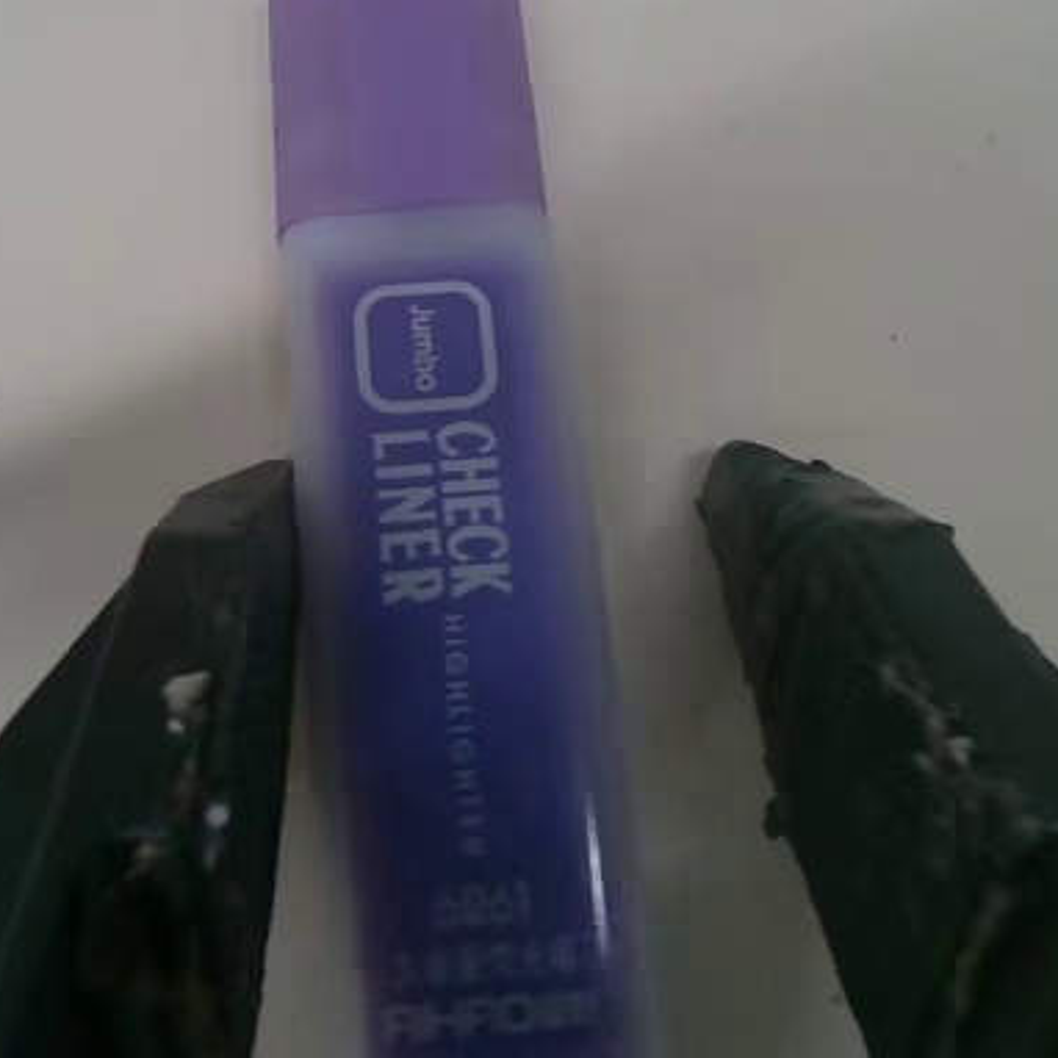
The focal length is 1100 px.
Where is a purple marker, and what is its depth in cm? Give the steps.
Position in the image: (444, 502)
Opposite edges: (301, 506), (582, 474)
Apparent size = √((582 − 301)² + (506 − 474)²) = 283 px
Real size ≈ 2.3 cm
Depth = focal length × real size ÷ apparent size = 1100 × 2.3 ÷ 283 = 8.9 cm
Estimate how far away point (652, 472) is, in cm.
10.5
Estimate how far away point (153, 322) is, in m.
0.11
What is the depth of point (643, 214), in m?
0.12
